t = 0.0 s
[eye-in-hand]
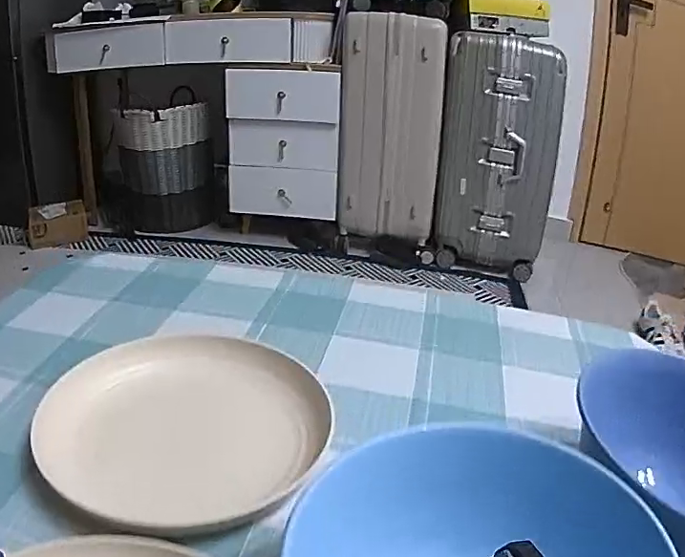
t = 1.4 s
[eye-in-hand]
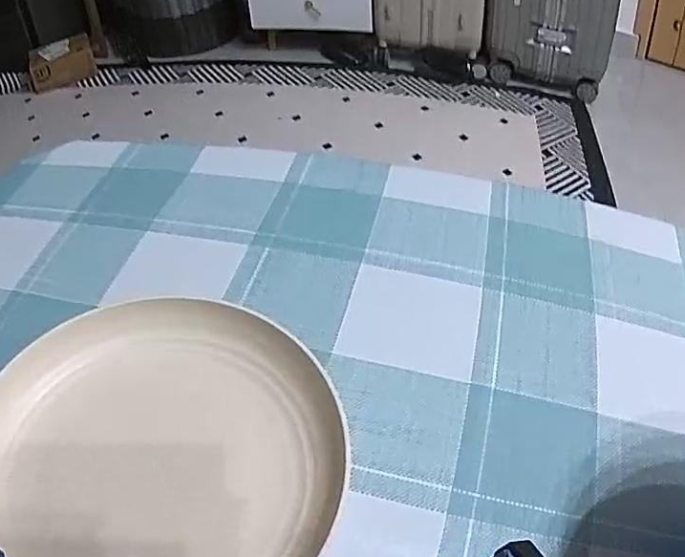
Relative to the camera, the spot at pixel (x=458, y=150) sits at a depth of 4.6 feet.
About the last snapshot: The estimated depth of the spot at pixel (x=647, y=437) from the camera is 1.0 feet.
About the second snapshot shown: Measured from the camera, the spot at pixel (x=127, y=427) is 1.0 feet away.
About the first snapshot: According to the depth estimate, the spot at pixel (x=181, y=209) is 7.0 feet from the camera.
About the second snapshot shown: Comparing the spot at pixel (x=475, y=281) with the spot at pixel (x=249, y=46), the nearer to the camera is the spot at pixel (x=475, y=281).
